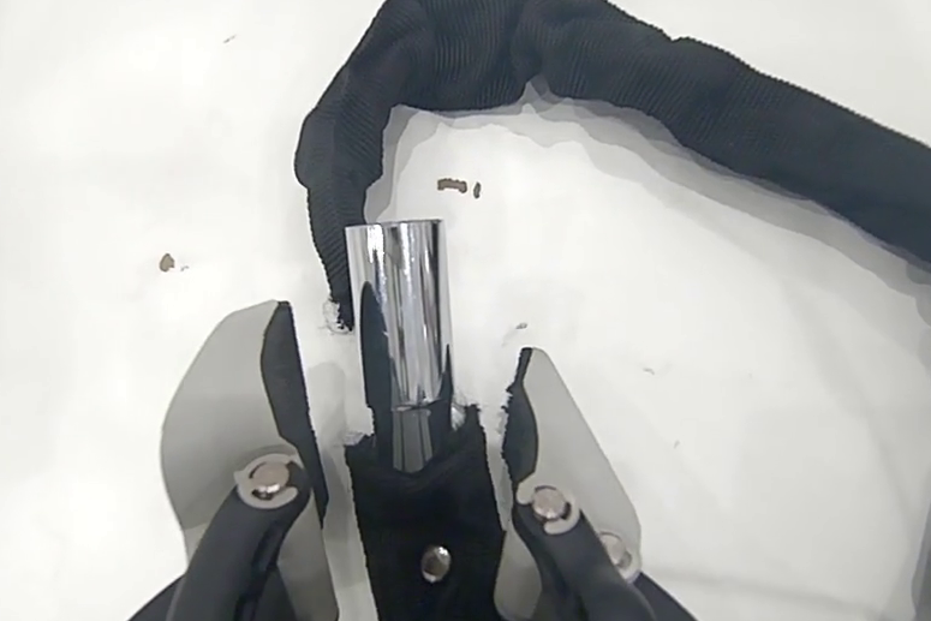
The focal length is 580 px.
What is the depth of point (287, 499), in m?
0.086
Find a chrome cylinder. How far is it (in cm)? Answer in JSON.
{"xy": [397, 258], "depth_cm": 10.9}
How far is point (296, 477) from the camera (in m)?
0.089
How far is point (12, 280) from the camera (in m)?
0.165
